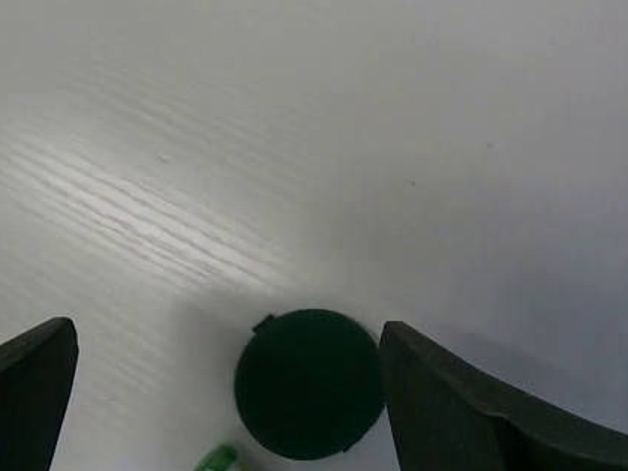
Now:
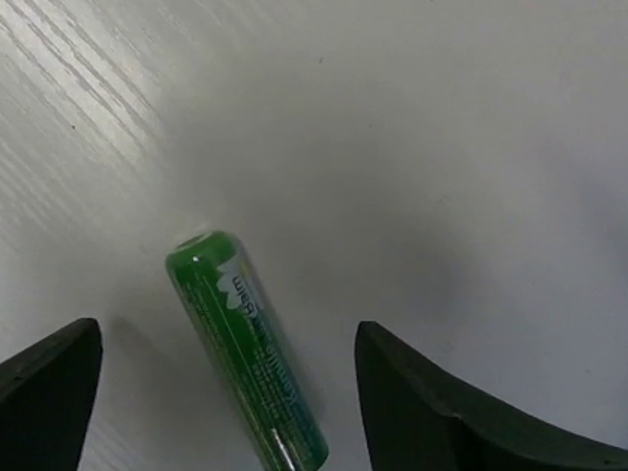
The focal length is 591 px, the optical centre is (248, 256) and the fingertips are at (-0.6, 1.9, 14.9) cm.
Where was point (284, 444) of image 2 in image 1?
out of view
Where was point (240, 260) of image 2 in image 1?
[241, 461]
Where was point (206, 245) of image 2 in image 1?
[214, 457]
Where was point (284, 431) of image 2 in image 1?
out of view
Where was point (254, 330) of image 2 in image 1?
out of view
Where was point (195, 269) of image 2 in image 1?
out of view
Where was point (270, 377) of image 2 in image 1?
out of view
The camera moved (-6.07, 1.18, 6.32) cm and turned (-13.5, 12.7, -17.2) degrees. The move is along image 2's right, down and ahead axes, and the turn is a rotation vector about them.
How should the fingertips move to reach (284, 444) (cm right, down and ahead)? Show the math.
In image 1: out of view, so can't triangulate
Estimated depth ≈ 15.2 cm
Right of the camera = (x − centre x) × depth ÷ focal length = (284 − 248) × 15.2 ÷ 591 = 0.9 cm
Down from the camera = (y − centre y) × depth ÷ focal length = (444 − 256) × 15.2 ÷ 591 = 4.8 cm
From the fingertips = (right, down, depth) − fingertips = (0.9, 4.8, 15.2) − (-0.6, 1.9, 14.9) = (1.5, 2.9, 0.3) cm
Between the fingers? no
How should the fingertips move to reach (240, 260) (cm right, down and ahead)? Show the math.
In image 1: (241, 461)
Lens distortion: small
Without the rotation = (241, 461) rotated by (13.5, -12.7, 17.2) degrees = (73, 290)
Parallax in x = 73 − 240 = -167 px
Pixels from centre = 73 − 248 = -175 px
Depth = (focal length × move right − pixels from centre × move ahead) ÷ parallax = (591 × (-6.07) − (-175) × 6.32) ÷ (-167) = (-3587.37 − (-1106)) ÷ (-167) = -2481.37 ÷ (-167) = 14.9 cm
Right of the camera = (x − centre x) × depth ÷ focal length = (240 − 248) × 14.9 ÷ 591 = -0.2 cm
Down from the camera = (y − centre y) × depth ÷ focal length = (260 − 256) × 14.9 ÷ 591 = 0.1 cm
From the fingertips = (right, down, depth) − fingertips = (-0.2, 0.1, 14.9) − (-0.6, 1.9, 14.9) = (0.4, -1.8, 0.0) cm
Between the fingers? maybe
